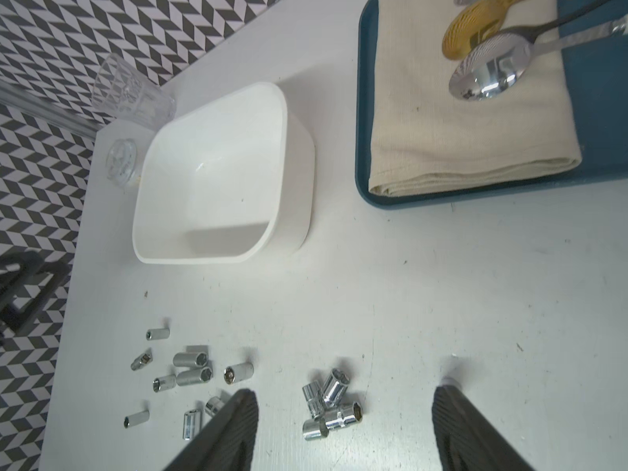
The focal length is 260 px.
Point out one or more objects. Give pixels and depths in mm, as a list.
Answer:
- folded beige cloth [462,123]: 194 mm

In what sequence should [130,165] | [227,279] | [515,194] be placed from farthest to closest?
1. [130,165]
2. [227,279]
3. [515,194]

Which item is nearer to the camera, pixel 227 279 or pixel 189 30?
pixel 227 279

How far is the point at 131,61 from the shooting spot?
1.669ft

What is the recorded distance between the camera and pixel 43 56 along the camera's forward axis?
511 mm

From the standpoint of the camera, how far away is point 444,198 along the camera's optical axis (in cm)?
20.4

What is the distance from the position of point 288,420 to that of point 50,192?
28.09 inches

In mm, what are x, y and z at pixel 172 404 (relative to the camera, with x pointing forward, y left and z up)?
(327, 175, -197)

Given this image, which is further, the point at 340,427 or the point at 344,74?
the point at 344,74

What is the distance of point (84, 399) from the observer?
0.444 meters

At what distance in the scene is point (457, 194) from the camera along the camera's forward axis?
203mm

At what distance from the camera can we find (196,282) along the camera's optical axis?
340 mm

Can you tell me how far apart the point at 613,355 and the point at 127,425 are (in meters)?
0.474

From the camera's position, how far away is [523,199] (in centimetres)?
18.4

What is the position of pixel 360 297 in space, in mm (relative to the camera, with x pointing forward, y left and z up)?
(230, -42, -51)

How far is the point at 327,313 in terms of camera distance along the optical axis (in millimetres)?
243

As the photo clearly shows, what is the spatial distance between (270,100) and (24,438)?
0.753 meters

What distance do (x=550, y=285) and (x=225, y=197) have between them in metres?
0.327
